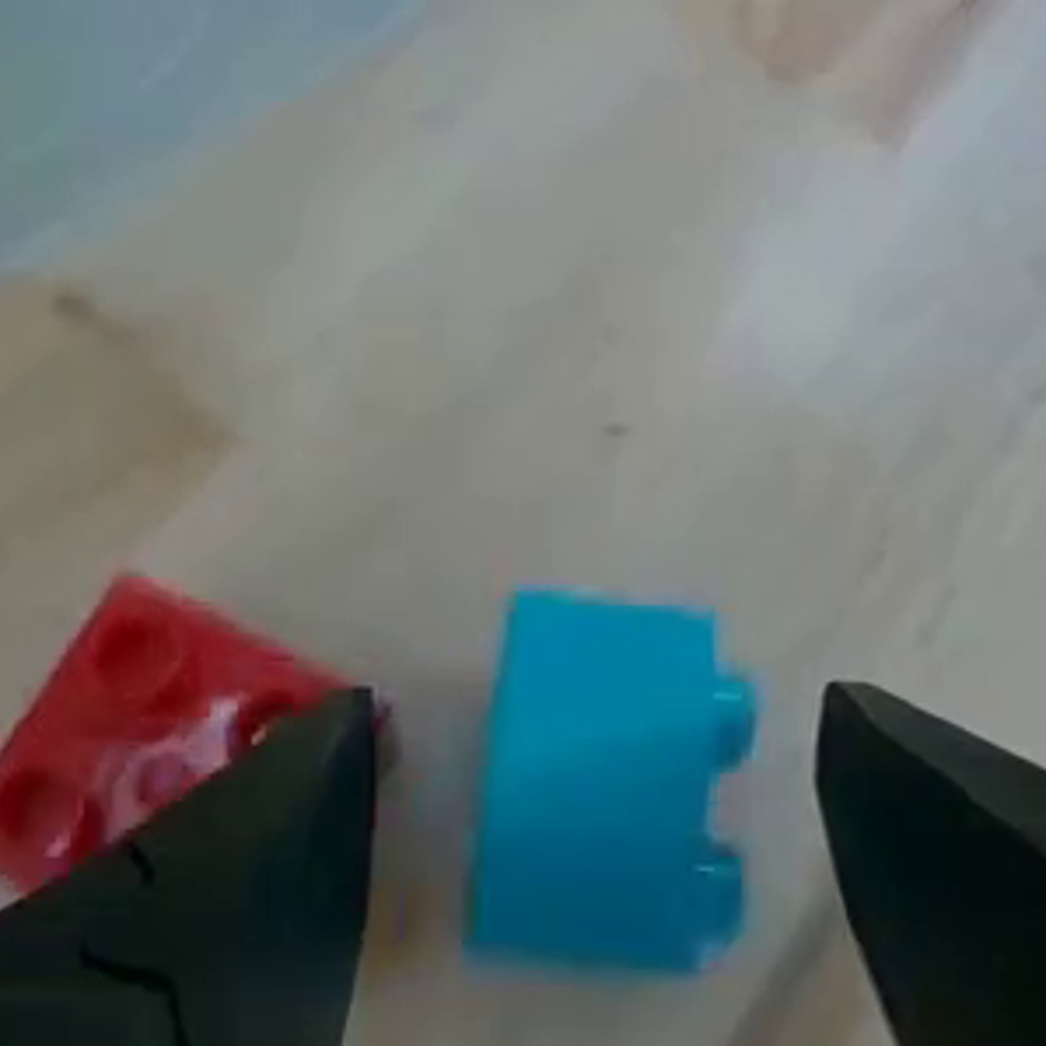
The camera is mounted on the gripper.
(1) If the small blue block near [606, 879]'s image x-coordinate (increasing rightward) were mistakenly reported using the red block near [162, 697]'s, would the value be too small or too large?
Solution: too small
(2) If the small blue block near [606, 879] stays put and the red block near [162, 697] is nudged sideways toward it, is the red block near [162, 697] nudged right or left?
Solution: right
